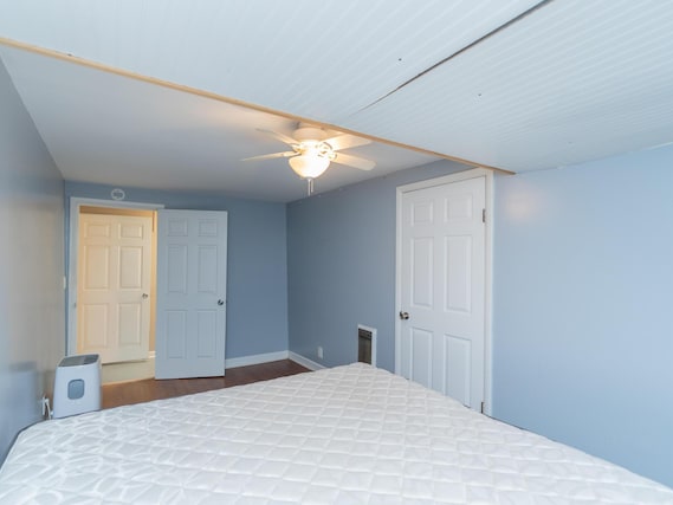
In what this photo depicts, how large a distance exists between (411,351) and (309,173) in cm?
186

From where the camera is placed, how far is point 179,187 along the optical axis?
3.90 m

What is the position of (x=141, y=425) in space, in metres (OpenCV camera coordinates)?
(-0.80, 0.71, 1.37)

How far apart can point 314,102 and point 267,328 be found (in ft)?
12.8

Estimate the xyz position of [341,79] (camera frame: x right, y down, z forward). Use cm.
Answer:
(1, -61, 120)

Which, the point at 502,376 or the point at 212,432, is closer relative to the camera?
the point at 212,432

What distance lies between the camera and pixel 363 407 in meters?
1.63

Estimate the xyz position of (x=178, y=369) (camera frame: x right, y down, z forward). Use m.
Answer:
(-1.91, 1.41, 4.03)

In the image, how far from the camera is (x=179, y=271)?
411 cm

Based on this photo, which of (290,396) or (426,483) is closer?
(426,483)

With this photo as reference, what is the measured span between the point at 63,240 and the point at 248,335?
2.40m

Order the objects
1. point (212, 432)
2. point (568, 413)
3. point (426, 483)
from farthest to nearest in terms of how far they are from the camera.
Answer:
1. point (568, 413)
2. point (212, 432)
3. point (426, 483)

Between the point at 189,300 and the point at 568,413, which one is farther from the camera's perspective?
the point at 189,300

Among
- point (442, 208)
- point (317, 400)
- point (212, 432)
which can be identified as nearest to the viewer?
point (212, 432)

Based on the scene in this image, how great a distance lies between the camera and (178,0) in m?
0.82

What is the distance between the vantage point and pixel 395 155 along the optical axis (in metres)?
2.69

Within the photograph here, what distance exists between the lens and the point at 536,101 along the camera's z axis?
134 cm

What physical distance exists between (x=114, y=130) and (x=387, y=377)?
2.31 meters

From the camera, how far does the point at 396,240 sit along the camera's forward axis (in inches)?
127

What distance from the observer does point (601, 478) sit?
113 cm

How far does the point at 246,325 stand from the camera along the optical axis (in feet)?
15.2

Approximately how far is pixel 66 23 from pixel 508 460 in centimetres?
191

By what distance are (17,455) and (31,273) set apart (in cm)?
118
